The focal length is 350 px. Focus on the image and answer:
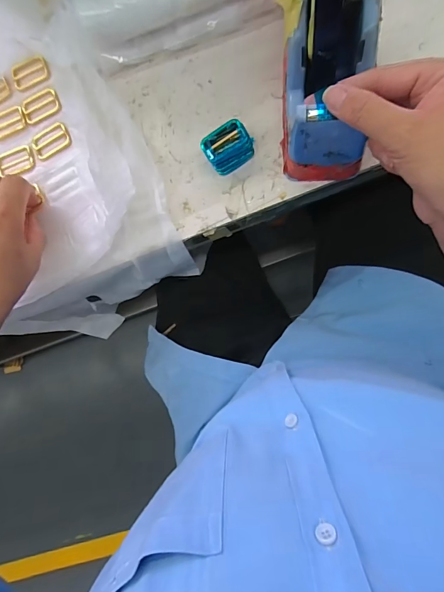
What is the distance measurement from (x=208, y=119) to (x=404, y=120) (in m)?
0.213

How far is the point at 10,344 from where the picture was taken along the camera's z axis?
47.66 inches

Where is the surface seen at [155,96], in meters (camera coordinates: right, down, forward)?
(-0.074, -0.219, 0.386)

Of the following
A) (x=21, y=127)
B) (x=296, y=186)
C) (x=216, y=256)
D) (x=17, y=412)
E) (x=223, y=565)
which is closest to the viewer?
(x=223, y=565)

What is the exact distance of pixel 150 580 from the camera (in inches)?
7.53

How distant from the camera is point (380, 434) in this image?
9.50 inches

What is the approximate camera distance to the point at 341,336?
427mm

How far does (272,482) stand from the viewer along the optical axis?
224mm

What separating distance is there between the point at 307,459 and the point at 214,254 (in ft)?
1.111

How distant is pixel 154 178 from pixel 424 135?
24.4 cm

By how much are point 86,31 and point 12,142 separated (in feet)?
0.517

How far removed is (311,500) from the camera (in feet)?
0.680

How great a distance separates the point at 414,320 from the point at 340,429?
8.58 inches

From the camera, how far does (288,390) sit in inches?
11.58

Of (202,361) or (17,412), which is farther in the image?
(17,412)

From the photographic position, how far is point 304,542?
0.609 feet

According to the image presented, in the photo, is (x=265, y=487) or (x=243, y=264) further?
(x=243, y=264)

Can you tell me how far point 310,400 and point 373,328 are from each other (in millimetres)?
189

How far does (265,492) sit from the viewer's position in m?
0.218

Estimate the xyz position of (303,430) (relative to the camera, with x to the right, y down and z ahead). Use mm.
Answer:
(60, 99, 260)

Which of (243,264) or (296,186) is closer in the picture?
(296,186)

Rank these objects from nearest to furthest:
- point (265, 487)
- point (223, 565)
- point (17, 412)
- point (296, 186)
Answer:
point (223, 565), point (265, 487), point (296, 186), point (17, 412)

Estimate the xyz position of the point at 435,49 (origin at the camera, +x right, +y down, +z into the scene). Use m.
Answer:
(0.203, -0.234, 0.334)
